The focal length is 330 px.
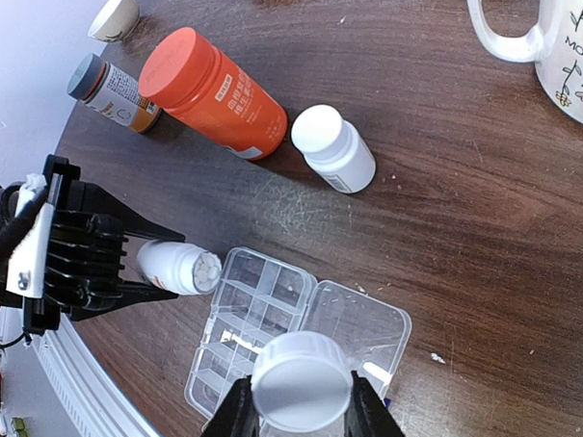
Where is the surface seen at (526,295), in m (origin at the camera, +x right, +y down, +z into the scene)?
(0.127, 0.042, 0.142)

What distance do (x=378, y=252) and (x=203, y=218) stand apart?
0.150 m

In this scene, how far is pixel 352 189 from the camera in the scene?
200mm

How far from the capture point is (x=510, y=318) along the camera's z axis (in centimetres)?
14.4

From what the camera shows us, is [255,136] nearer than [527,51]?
No

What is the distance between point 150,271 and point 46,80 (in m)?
0.640

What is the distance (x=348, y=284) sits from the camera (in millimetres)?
196

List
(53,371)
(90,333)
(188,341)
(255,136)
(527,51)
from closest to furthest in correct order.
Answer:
(527,51) → (255,136) → (188,341) → (90,333) → (53,371)

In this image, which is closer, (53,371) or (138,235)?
(138,235)

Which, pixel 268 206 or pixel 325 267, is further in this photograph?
pixel 268 206

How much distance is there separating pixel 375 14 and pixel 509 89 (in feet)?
0.435

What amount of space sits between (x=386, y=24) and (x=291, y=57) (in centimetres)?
8.9

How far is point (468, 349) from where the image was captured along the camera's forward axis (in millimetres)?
151

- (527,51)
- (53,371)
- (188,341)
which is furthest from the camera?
(53,371)

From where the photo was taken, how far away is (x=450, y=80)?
192 mm

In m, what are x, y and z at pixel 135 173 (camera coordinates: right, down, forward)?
(-0.181, -0.052, 0.347)

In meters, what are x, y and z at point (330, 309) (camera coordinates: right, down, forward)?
(0.024, 0.057, 0.197)

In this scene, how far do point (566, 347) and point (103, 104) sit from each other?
432 mm

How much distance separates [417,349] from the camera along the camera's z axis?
0.165m

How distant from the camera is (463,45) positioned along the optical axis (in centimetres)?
19.2

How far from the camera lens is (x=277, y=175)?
243 mm

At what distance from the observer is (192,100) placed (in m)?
0.179

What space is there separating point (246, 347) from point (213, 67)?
7.29 inches
